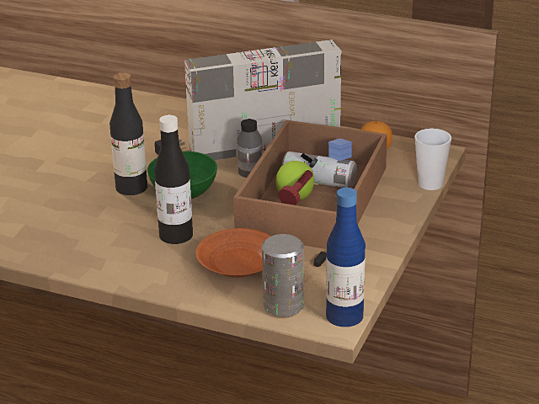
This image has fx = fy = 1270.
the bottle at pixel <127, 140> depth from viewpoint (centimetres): 231
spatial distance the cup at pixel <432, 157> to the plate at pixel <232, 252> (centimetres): 42
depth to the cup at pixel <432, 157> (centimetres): 232
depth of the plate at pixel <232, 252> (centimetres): 219
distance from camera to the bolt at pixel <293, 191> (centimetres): 223
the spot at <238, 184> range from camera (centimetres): 239
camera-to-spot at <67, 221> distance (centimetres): 229
